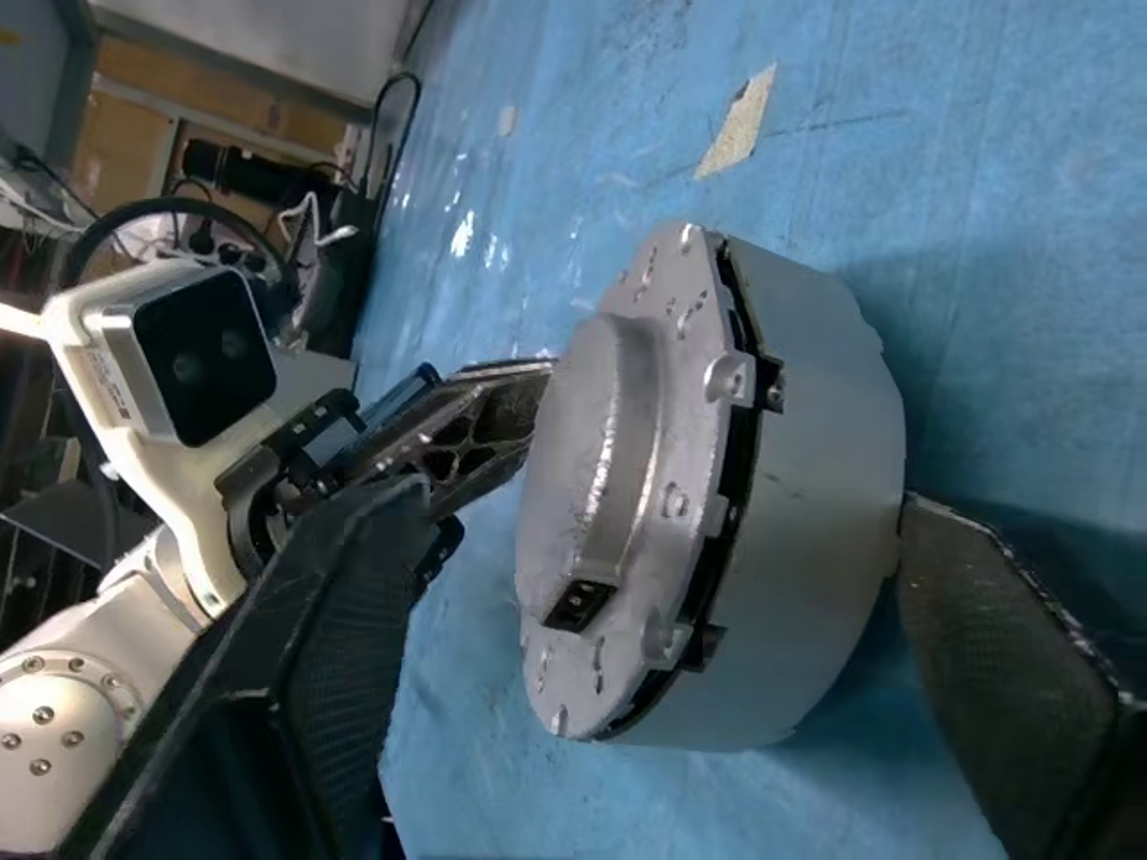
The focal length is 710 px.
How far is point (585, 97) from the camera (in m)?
0.284
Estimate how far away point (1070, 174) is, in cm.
10.1
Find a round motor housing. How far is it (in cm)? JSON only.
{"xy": [714, 466], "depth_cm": 8.6}
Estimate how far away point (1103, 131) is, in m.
0.099
